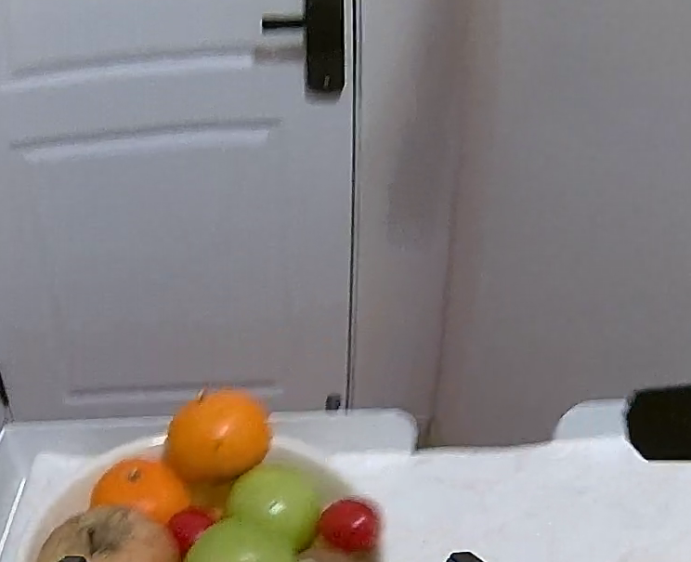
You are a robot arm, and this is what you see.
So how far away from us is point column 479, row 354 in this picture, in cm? ~120.1 cm
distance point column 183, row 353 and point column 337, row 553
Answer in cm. ~111.2 cm
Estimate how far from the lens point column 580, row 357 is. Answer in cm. ~80.5 cm
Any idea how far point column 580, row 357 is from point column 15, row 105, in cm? ~100.6 cm
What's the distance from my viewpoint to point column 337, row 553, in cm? ~32.6 cm
